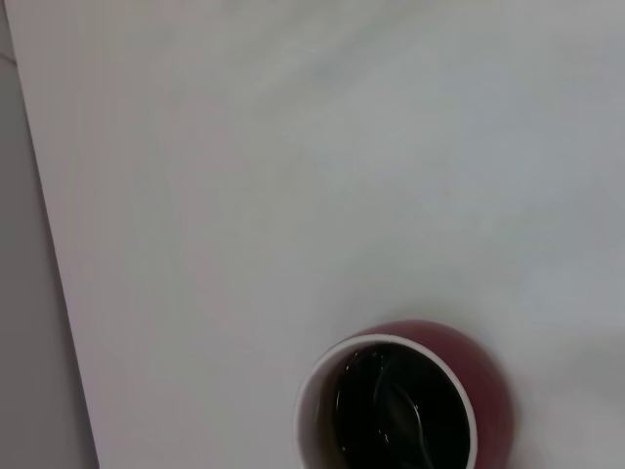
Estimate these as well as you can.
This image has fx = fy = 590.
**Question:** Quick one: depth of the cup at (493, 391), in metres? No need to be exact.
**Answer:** Roughly 0.28 m.

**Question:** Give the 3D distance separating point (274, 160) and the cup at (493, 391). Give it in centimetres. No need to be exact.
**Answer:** My estimate is 18 cm.

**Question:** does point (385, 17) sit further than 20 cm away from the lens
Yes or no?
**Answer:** yes

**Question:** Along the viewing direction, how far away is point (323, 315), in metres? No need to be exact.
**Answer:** Looks like 0.33 m.

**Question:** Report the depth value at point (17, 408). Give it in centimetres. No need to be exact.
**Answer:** It's about 37 cm away.

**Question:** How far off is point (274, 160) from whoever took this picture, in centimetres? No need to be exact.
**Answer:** Roughly 36 cm from the viewpoint.

